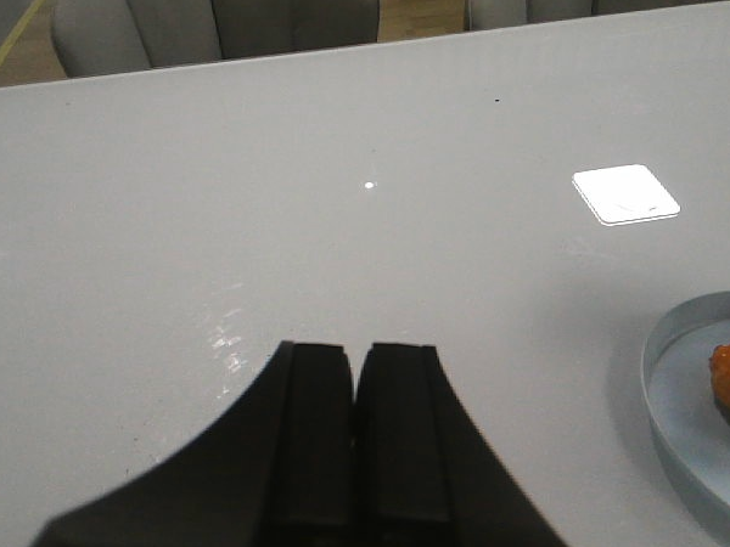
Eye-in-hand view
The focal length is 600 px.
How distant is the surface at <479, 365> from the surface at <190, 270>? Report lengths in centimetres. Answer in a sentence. In the real scene, the surface at <190, 270> and the surface at <479, 365> are separated by 24.4 centimetres, point to point.
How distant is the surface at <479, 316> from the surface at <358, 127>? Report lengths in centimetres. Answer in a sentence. In the real scene, the surface at <358, 127> and the surface at <479, 316> are separated by 28.9 centimetres, point to point.
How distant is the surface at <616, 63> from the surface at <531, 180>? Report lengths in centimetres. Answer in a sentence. In the real scene, the surface at <531, 180> and the surface at <616, 63> are separated by 26.7 centimetres, point to point.
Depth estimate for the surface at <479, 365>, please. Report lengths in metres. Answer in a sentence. From the viewpoint of this photo, the surface at <479, 365> is 0.408 metres away.
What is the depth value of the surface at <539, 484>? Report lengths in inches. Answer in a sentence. From where the picture was taken, the surface at <539, 484> is about 13.7 inches away.
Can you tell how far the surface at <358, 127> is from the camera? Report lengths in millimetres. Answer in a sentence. From where the picture was taken, the surface at <358, 127> is about 638 millimetres away.
